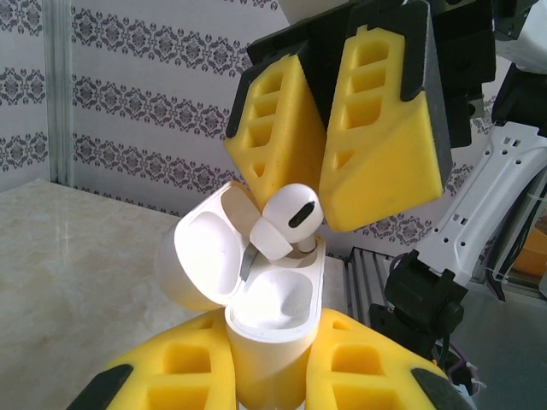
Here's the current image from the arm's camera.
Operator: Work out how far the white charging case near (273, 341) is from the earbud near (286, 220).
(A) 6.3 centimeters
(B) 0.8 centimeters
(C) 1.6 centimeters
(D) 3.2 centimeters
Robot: D
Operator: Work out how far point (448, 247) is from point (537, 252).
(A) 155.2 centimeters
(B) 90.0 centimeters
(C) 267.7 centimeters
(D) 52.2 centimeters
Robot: D
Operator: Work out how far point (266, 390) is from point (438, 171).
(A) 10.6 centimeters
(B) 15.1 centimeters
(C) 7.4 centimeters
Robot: C
